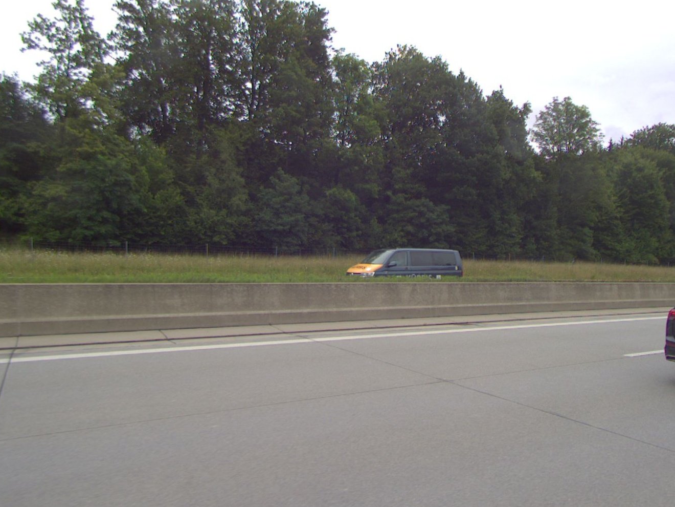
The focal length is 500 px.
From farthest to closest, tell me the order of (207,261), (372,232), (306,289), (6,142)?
(372,232)
(6,142)
(207,261)
(306,289)

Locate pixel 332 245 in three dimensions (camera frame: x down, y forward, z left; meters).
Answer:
(-0.82, 54.37, 0.49)

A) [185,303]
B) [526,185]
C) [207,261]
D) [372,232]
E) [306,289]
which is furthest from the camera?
[526,185]

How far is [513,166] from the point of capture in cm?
6519

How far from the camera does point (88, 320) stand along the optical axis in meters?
9.63

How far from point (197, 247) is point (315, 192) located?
14223 mm

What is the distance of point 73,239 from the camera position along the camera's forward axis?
134ft

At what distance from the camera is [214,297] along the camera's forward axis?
36.0 feet

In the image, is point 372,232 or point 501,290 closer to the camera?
point 501,290

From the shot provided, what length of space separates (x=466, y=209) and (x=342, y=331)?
187 feet

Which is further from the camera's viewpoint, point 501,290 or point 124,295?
point 501,290

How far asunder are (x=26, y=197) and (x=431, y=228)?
40.8m

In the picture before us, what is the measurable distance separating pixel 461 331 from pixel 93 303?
7.53 m

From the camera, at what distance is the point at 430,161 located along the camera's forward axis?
62.5 meters

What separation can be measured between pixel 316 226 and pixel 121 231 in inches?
725

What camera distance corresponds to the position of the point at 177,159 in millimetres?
51230

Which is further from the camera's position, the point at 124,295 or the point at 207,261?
the point at 207,261

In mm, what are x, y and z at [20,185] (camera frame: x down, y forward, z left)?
(-5474, 42514, 26811)

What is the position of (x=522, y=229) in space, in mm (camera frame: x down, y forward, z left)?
(-3307, 71323, -26163)

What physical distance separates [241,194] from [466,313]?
3518 cm

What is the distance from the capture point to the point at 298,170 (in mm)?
60177

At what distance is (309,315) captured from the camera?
12.0 m

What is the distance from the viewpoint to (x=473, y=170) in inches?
2315
